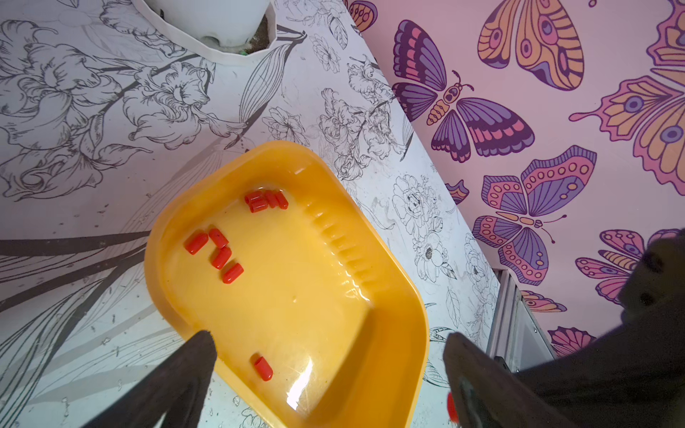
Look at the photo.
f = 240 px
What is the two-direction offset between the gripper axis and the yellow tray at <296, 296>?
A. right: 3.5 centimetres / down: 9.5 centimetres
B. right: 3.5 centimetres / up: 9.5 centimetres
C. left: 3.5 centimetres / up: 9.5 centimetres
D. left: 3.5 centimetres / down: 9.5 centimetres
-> D
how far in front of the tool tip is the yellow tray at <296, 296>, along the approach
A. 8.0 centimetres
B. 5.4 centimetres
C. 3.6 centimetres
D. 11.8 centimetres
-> D
